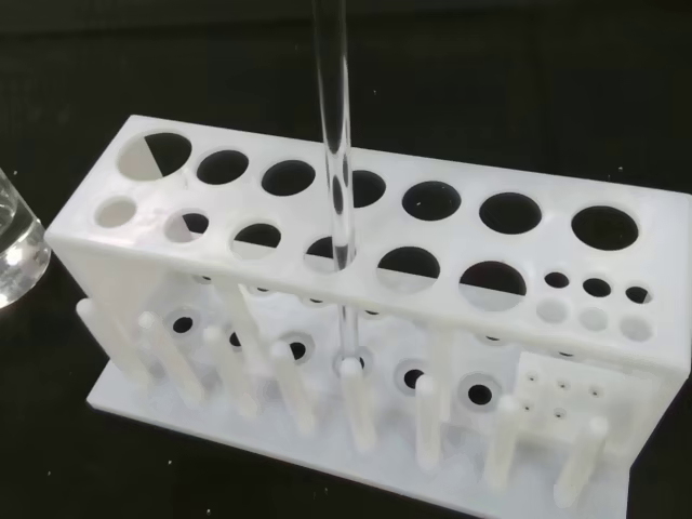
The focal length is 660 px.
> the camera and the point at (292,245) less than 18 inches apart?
Yes
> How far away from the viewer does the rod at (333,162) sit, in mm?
195 millimeters
